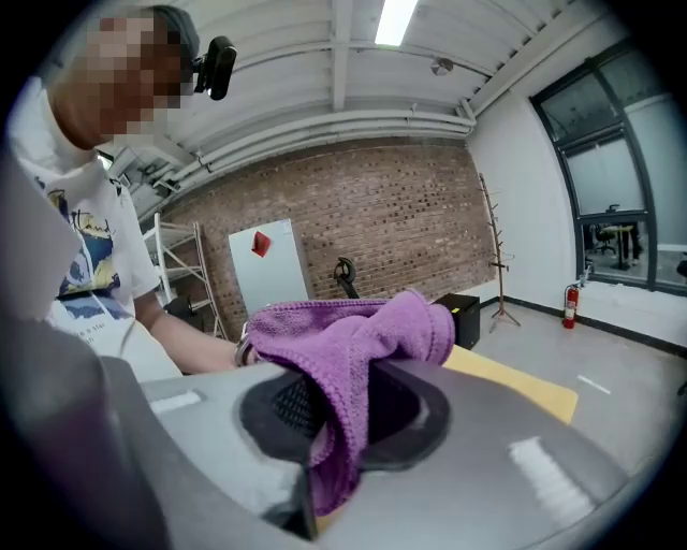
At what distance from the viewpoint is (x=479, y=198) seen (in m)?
1.739

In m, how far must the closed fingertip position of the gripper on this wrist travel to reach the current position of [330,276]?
1.614

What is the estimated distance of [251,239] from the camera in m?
1.040

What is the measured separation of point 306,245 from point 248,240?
680 millimetres

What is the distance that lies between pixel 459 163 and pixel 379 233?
156.2cm

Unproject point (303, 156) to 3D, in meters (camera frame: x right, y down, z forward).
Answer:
(-0.503, -1.300, 1.564)

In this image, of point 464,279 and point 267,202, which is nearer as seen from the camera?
point 267,202

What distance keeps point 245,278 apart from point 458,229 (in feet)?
7.548

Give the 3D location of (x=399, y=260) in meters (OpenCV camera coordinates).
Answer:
(0.572, -0.131, 1.752)

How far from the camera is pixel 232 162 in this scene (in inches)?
51.45

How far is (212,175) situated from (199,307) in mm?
1563

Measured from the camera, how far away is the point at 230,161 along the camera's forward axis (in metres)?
1.262

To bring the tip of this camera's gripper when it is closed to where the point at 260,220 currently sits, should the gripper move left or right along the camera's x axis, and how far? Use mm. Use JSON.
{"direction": "left", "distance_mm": 938}

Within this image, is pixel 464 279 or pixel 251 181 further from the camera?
pixel 464 279

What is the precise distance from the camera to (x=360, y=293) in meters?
1.751

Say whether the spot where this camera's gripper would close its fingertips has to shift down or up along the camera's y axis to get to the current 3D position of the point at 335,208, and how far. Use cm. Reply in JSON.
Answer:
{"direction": "up", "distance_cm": 72.3}

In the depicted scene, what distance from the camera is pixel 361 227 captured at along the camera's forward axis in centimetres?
169.1

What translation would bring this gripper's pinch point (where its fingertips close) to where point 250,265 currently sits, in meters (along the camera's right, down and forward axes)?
(-0.686, -0.099, 0.950)

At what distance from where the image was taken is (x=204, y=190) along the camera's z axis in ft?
4.876

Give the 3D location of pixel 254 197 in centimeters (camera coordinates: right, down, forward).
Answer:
(-102.6, -82.8, 155.7)

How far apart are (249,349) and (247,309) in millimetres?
1077

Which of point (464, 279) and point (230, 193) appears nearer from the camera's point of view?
point (230, 193)

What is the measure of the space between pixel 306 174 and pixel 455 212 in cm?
182.2

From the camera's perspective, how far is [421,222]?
173.2cm

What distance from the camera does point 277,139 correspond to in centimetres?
128.3
